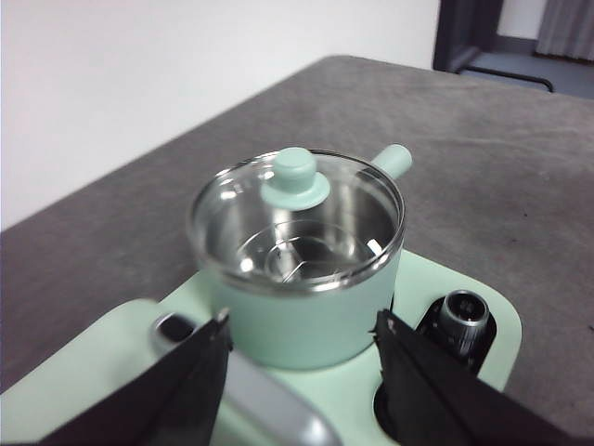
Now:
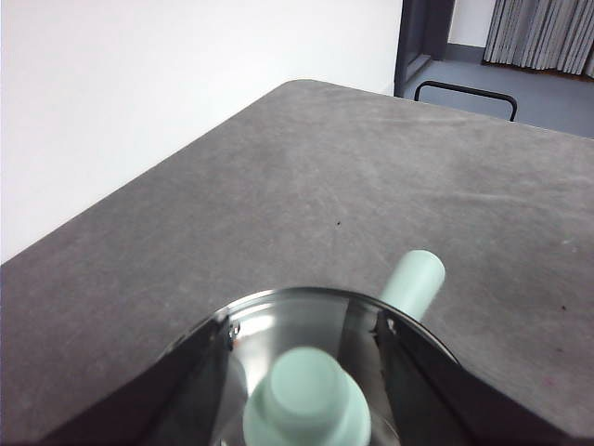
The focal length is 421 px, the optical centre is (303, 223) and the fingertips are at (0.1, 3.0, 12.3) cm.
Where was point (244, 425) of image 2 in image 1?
[261, 192]
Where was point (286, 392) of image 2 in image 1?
[283, 161]
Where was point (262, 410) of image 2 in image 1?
[271, 181]
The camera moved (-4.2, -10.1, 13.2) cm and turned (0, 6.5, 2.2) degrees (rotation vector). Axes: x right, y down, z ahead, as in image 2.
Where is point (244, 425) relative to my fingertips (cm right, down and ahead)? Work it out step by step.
In image 1: (261, 192)
Lens distortion: small
Corrected for the turn = (261, 192) rotated by (0, -6.5, -2.2) degrees = (211, 194)
Shift in y = 194 - 425 = -231 px
Pixels from centre = 194 - 223 = -29 px
Depth = (focal length · move down - pixels from centre · move ahead) / shift = (421 · (-10.1) - (-29) · 13.2) / (-231) = (-4252.1 - (-382.8)) / (-231) = -3869.3 / (-231) = 16.8 cm
Right of the camera = (x - centre x) · depth / focal length = (244 - 303) · 16.8 / 421 = -2.4 cm
Down from the camera = (y - centre y) · depth / focal length = (425 - 223) · 16.8 / 421 = 8.1 cm
Offset = (right, down, depth) - fingertips = (-2.4, 8.1, 16.8) - (0.1, 3.0, 12.3) = (-2.5, 5.1, 4.5) cm
Between the fingers? no
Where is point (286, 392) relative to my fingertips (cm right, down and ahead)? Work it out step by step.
In image 1: (283, 161)
Lens distortion: small
Corrected for the turn = (283, 161) rotated by (0, -6.5, -2.2) degrees = (232, 162)
Shift in y = 162 - 392 = -230 px
Pixels from centre = 162 - 223 = -61 px
Depth = (focal length · move down - pixels from centre · move ahead) / shift = (421 · (-10.1) - (-61) · 13.2) / (-230) = (-4252.1 - (-805.2)) / (-230) = -3446.9 / (-230) = 15.0 cm
Right of the camera = (x - centre x) · depth / focal length = (286 - 303) · 15.0 / 421 = -0.6 cm
Down from the camera = (y - centre y) · depth / focal length = (392 - 223) · 15.0 / 421 = 6.0 cm
Offset = (right, down, depth) - fingertips = (-0.6, 6.0, 15.0) - (0.1, 3.0, 12.3) = (-0.7, 3.0, 2.7) cm
Between the fingers? no
